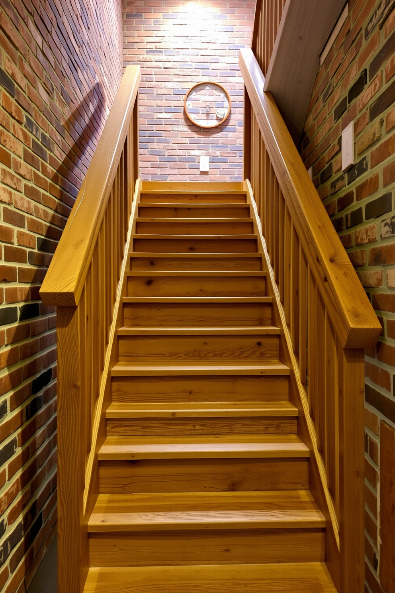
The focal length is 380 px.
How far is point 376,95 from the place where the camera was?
1.15 m

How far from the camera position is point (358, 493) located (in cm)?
106

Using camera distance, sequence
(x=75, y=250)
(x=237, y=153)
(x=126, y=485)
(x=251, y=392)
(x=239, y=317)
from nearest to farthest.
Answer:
(x=75, y=250) < (x=126, y=485) < (x=251, y=392) < (x=239, y=317) < (x=237, y=153)

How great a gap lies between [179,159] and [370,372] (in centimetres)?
357

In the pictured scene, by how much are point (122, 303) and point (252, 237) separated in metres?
0.91

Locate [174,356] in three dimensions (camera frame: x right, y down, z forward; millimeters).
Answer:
(-107, 280, 1763)

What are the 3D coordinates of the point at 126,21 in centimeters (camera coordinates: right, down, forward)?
(-79, -303, 416)

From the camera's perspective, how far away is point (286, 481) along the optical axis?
1375 millimetres

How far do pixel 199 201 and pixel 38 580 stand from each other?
2.33 m

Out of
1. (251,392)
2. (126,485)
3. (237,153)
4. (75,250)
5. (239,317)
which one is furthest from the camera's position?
(237,153)

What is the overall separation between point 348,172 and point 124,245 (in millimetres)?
1249

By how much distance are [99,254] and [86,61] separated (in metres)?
1.58

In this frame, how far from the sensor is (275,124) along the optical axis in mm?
1772

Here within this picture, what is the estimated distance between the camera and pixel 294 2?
5.20ft

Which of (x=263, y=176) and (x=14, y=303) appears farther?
(x=263, y=176)

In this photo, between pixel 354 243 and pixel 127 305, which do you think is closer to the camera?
pixel 354 243

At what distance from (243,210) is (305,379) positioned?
1.46 meters

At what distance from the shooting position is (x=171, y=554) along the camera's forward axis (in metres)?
1.23

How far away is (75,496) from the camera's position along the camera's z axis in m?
1.10

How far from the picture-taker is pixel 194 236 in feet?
7.47

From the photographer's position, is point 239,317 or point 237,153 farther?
point 237,153

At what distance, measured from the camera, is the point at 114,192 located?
1792 mm

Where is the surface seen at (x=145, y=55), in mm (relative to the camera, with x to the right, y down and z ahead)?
(-577, -2658, 4160)
